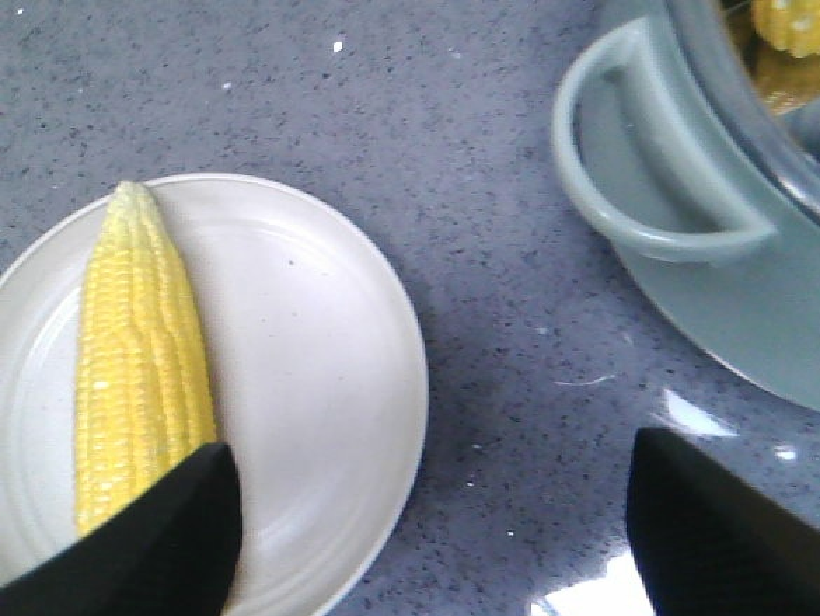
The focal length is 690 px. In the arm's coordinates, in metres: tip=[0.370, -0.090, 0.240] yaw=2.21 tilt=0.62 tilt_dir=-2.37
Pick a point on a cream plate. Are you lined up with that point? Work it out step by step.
Cream plate: pixel (318, 365)
Spot straight below the gripper: (461, 478)
Gap right in the image ≈ -0.062 m
Gap up in the image ≈ 0.047 m
Image right, in the arm's axes = (cos(yaw), sin(yaw)) = (cos(2.21), sin(2.21)) = (-0.597, 0.803)
Image up, in the arm's axes = (-sin(yaw), cos(yaw)) = (-0.803, -0.597)
Move = gap right · image right + gap up · image up = -0.062 · (-0.597, 0.803) + 0.047 · (-0.803, -0.597) = (-0.001, -0.078) m
New position = tip + move = (0.370, -0.090) + (-0.001, -0.078) = (0.369, -0.168) m
Length of the move = √((-0.001)² + (-0.078)²) = 0.078 m
Lined up (within 0.02 m)? 0.078 ≥ 0.02, so no
